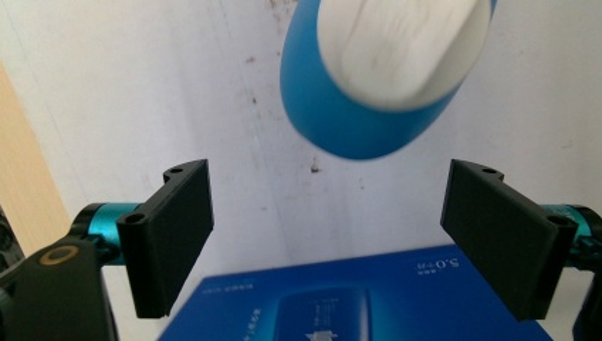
the camera and pixel column 460, row 157 more than 16 cm apart? Yes or no?

Yes.

From the camera, how far is pixel column 48, row 93?

Approx. 26.4 cm.

the depth at pixel column 223, row 314?

Approx. 23.9 cm.

How far is pixel column 202, row 138 from where the picture was taken?

Approx. 26.5 cm.

